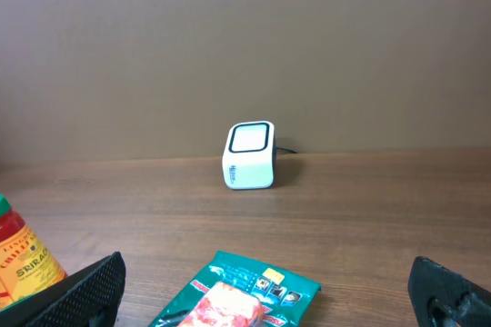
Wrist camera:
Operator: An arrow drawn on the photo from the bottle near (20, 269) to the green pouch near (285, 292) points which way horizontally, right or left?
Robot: Right.
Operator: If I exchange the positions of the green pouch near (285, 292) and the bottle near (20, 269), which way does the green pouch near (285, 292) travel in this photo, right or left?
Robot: Left.
